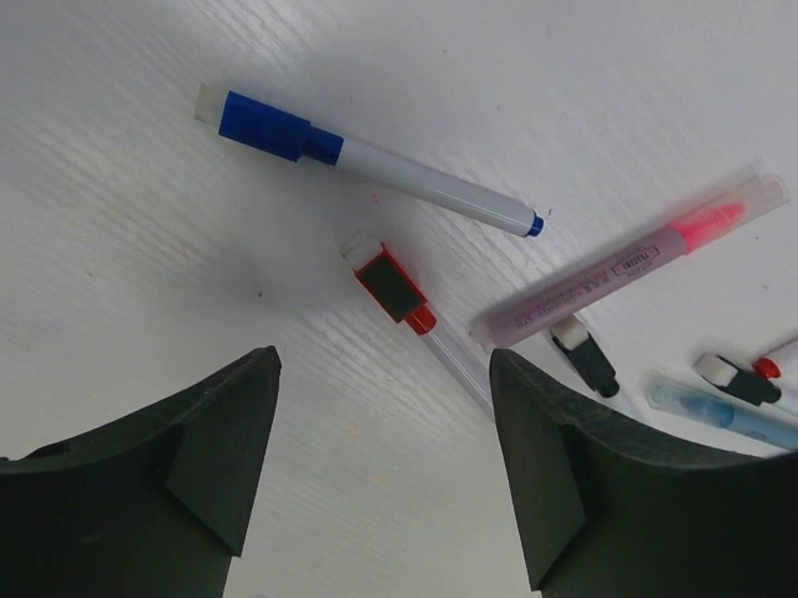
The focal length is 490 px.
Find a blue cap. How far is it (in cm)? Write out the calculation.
Location: (253, 123)
Edges: (222, 112), (338, 155)
Apparent size = sqrt((338 - 222)**2 + (155 - 112)**2) = 124 px
True size ~ 3.3 cm
Depth = focal length * true size / apparent size = 490 * 3.3 / 124 = 13.0 cm
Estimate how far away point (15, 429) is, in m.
0.17
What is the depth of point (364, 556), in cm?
21.8
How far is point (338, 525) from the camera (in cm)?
20.8
